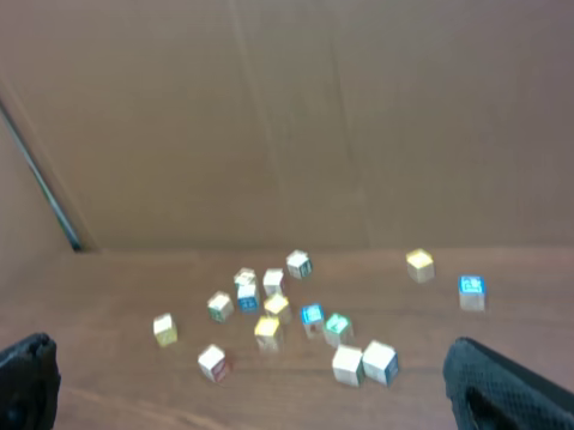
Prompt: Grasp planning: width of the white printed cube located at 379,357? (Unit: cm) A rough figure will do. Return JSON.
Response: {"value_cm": 4}

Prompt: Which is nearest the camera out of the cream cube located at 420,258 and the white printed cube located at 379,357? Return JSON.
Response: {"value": "white printed cube"}

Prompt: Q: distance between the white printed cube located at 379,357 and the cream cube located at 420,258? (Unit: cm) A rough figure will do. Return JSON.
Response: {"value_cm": 20}

